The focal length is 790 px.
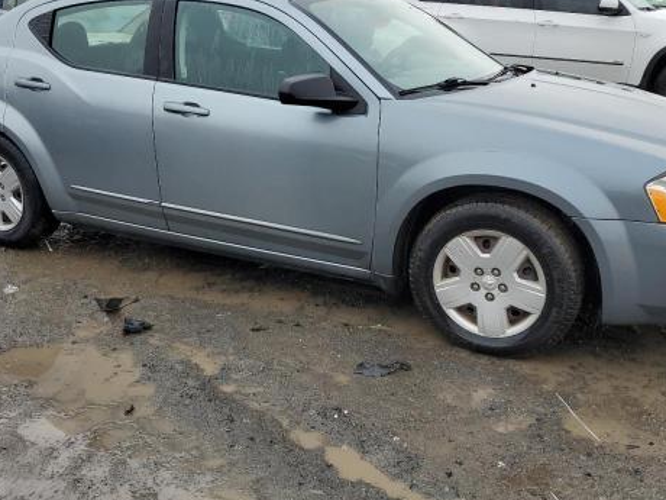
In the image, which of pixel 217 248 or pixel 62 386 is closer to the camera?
pixel 62 386

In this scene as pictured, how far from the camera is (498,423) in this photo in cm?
313

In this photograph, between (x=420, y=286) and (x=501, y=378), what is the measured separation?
1.84ft

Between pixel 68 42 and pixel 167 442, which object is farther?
pixel 68 42

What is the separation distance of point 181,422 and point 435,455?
39.5 inches

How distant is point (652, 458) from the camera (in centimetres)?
291

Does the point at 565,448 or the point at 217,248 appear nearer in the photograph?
the point at 565,448

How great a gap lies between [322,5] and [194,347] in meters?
1.85

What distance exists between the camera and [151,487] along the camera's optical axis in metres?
2.76

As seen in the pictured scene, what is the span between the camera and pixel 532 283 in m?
3.48

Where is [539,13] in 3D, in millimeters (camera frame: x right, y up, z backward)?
(2370, 2710, -8961)

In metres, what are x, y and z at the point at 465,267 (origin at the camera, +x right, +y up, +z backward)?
(0.60, -0.08, -3.58)

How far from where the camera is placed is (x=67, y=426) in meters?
3.16

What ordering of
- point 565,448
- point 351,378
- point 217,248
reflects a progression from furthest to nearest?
point 217,248 > point 351,378 > point 565,448

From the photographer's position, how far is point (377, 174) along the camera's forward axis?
142 inches

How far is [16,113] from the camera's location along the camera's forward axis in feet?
15.1

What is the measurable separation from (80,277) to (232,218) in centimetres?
121

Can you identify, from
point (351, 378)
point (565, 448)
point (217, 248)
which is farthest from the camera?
point (217, 248)

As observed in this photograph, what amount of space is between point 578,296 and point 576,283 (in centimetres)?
6

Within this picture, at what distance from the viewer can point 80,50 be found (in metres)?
4.49

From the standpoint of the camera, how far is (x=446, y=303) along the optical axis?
3664 mm

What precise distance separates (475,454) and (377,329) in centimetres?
114

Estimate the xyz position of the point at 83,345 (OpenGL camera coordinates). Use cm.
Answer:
(-121, -46, -385)
